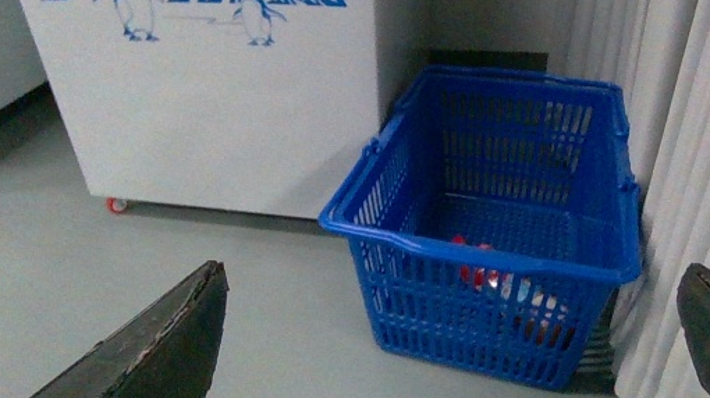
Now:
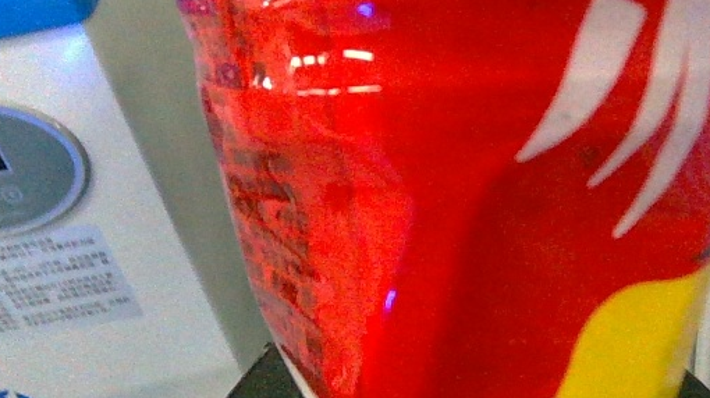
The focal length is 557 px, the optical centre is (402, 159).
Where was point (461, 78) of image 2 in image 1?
out of view
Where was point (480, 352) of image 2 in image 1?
out of view
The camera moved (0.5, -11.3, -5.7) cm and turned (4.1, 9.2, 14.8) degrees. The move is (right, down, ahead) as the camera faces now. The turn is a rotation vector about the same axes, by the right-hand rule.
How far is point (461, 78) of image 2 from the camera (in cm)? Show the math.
In image 1: out of view, so can't triangulate
Depth by eye ≈ 5.4 cm
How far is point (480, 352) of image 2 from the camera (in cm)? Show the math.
In image 1: out of view, so can't triangulate
Depth by eye ≈ 6.1 cm
